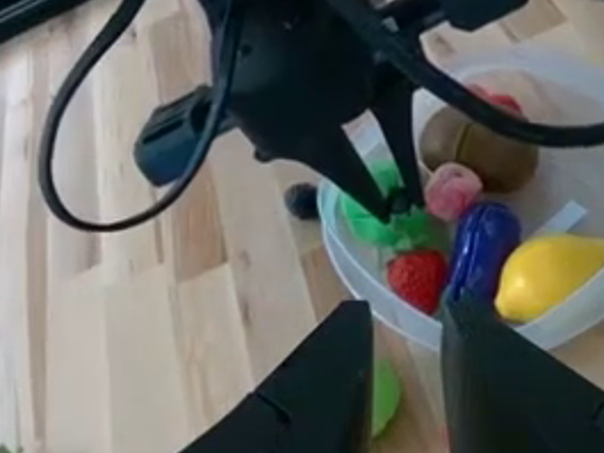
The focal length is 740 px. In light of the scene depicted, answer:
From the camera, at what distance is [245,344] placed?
429 mm

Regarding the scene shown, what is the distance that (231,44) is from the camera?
285mm

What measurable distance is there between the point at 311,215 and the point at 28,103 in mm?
330

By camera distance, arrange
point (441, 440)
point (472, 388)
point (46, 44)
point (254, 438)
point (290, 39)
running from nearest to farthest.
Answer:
point (254, 438), point (472, 388), point (290, 39), point (441, 440), point (46, 44)

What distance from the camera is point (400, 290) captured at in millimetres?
366

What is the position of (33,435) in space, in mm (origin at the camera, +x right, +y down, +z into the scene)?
(-159, 125, 452)

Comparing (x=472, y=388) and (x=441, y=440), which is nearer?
(x=472, y=388)

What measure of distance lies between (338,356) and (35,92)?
0.640 m

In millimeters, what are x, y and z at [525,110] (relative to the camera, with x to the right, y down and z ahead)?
(139, -72, 449)

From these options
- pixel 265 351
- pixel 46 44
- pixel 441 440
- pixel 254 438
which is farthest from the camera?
pixel 46 44

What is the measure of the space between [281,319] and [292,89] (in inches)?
6.67

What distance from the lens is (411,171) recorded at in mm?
351

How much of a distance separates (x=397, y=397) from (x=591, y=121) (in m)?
0.197

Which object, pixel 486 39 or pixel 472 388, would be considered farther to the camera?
pixel 486 39

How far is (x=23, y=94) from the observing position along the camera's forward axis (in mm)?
669

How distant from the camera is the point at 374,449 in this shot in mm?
365

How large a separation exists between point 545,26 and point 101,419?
0.374 metres

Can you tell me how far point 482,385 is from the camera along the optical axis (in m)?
0.082

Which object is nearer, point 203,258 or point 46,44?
point 203,258

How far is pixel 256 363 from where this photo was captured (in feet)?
1.380

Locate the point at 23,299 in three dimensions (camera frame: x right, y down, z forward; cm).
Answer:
(-19.0, 5.0, 52.0)

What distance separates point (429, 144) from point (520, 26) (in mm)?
148

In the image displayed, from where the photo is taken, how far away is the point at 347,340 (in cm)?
9.0
